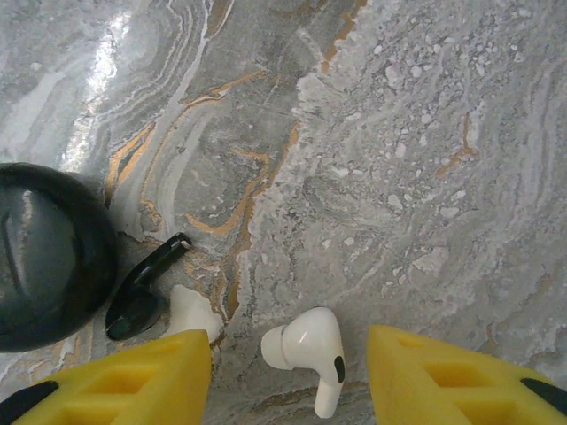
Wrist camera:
I want to know how far the black case at [49, 257] is from the camera. Answer in inches. Digits only. 3.3
The black earbud at [142, 297] is how far from the camera, in inches? Digits only. 3.8
how far away is the point at [6, 125] from the camera in this shot
Answer in inches. Digits only. 4.0
Check: the point at [208, 309] nearer than 2.2 inches to camera? Reply YES or NO. NO
Please report the distance between the lens and the point at [24, 22]. Answer in inches. Digits only. 4.0
Estimate the camera's range to the point at [348, 78]. Answer in inches. Digits only. 4.1
Tell me the distance from the viewpoint to the point at [420, 99]. Answer in inches. Digits only. 4.1
From the camera, how far is the point at [379, 261], in inches? Digits only. 4.1
